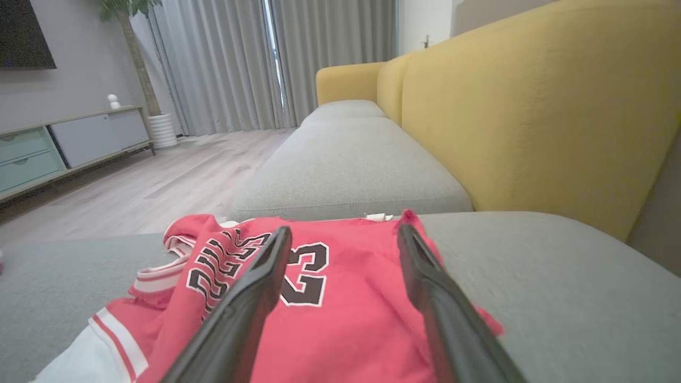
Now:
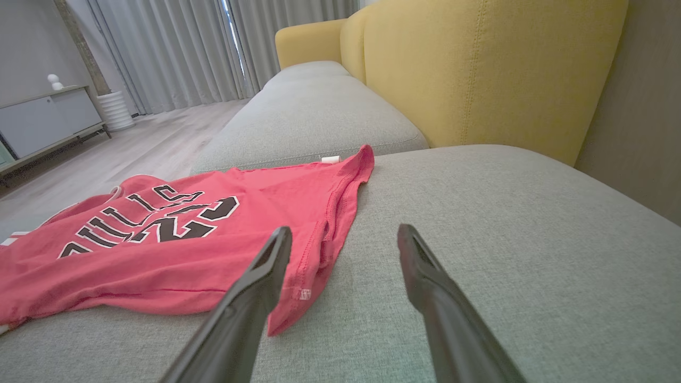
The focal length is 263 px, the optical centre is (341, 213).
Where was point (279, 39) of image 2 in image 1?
[319, 77]
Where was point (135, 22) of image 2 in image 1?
[191, 54]
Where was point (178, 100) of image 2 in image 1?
[220, 125]
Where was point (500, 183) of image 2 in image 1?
[567, 272]
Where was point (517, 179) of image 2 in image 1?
[585, 268]
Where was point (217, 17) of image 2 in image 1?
[265, 53]
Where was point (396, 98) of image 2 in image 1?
[434, 146]
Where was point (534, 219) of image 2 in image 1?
[612, 328]
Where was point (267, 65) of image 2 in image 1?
[306, 99]
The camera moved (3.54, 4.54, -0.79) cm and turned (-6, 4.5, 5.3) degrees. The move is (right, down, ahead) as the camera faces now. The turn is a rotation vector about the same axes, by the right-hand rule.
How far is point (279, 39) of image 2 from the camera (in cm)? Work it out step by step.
Match in image 1: (319, 77)
Lens distortion: small
With the camera's turn undone = (319, 77) rotated by (6, -4.5, -5.3) degrees = (281, 42)
Disparity in y = 42 - 39 = 3 px, too small to triangulate
Depth ~ 237.9 cm
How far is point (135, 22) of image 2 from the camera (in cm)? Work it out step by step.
Match in image 1: (191, 54)
Lens distortion: too large to triangulate
Depth ~ 280.0 cm
